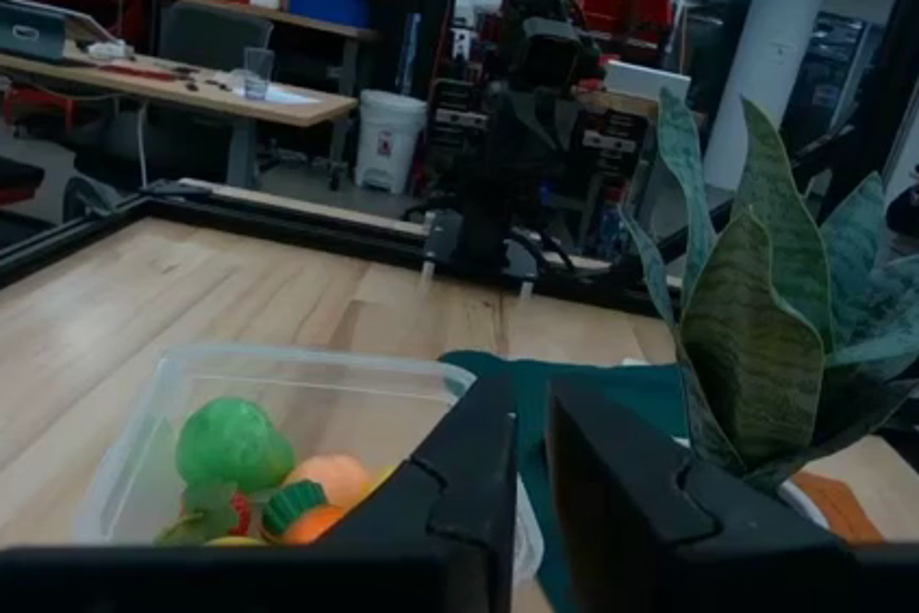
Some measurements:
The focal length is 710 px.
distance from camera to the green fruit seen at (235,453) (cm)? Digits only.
33.7
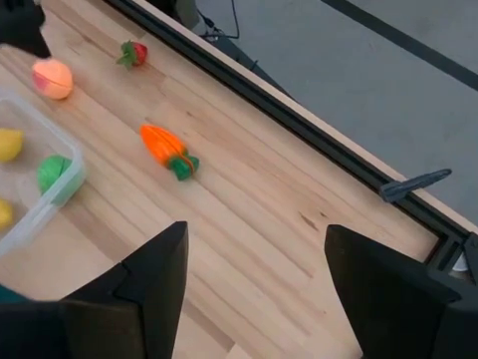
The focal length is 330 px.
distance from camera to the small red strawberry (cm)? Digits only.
45.5
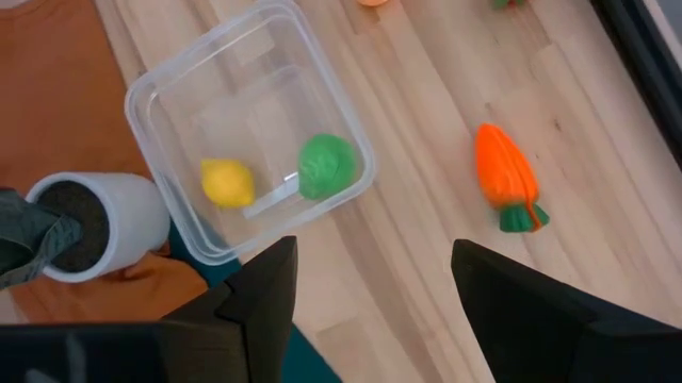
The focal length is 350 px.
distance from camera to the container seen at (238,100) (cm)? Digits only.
34.4
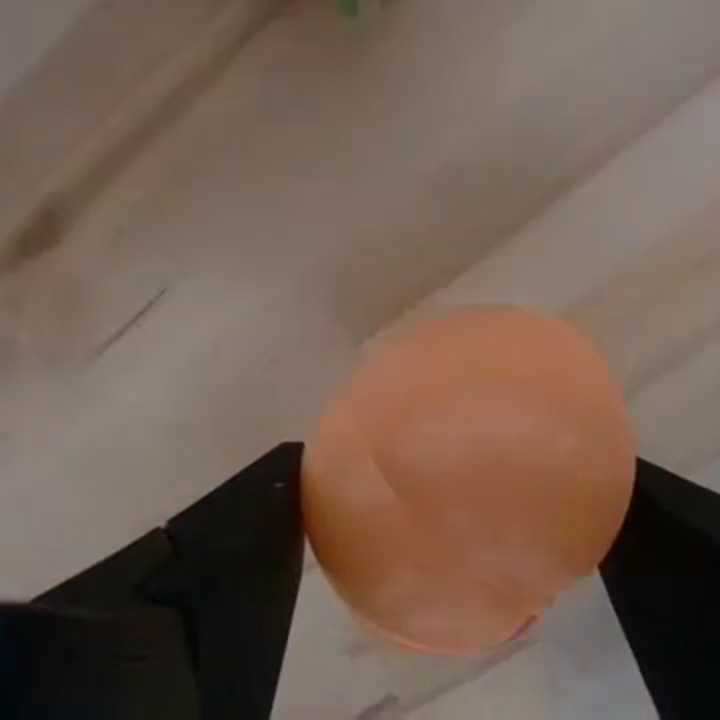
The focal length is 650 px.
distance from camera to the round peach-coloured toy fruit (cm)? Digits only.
8.4
